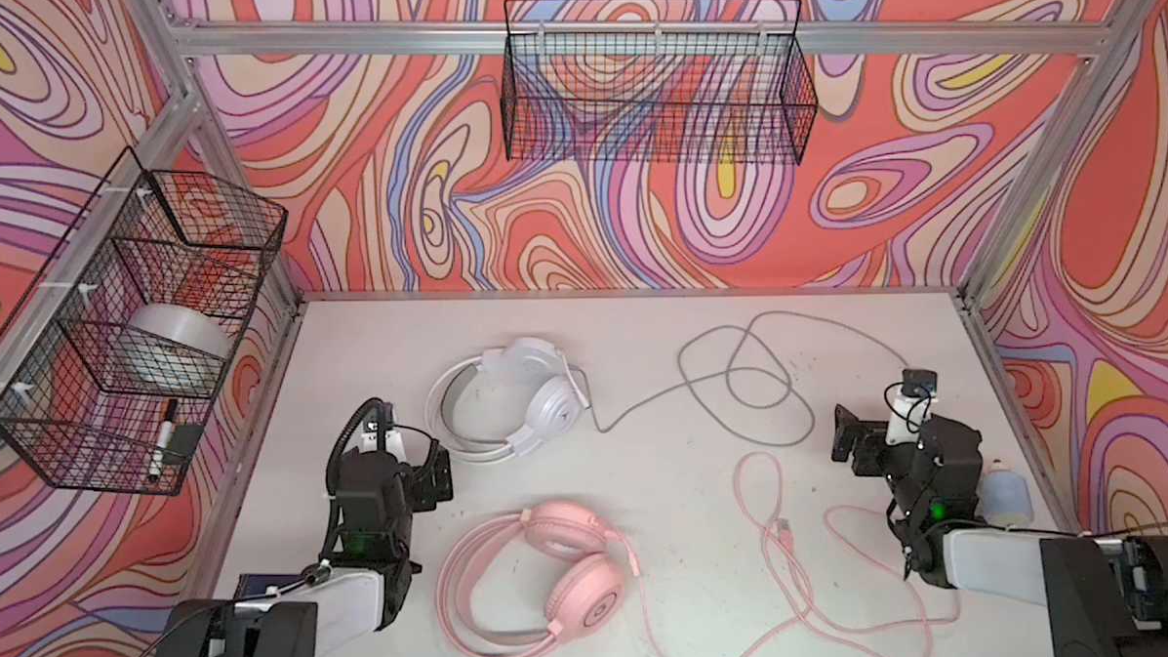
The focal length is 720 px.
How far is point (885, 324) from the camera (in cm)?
121.5
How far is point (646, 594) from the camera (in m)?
0.891
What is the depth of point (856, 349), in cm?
117.8
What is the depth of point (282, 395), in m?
1.098
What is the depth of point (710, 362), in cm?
115.4
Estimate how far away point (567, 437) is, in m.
1.040
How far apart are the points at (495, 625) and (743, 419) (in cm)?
46.6
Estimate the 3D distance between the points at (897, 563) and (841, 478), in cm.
13.5
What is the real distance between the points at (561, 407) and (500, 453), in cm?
10.5
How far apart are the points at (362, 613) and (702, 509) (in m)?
0.501
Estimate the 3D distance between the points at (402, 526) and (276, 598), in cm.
24.7
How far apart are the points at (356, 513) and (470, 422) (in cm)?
39.2
